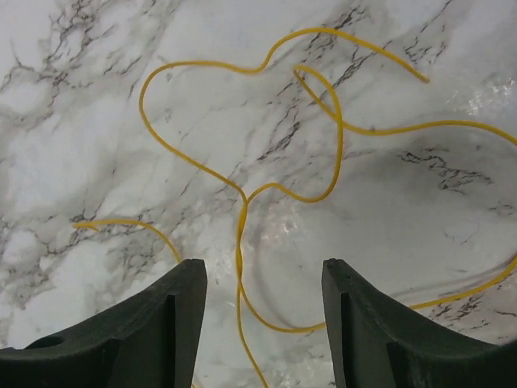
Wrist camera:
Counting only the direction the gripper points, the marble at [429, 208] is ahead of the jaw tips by 44mm.
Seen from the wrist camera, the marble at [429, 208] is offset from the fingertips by 79mm right.
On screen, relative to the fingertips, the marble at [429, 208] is higher.
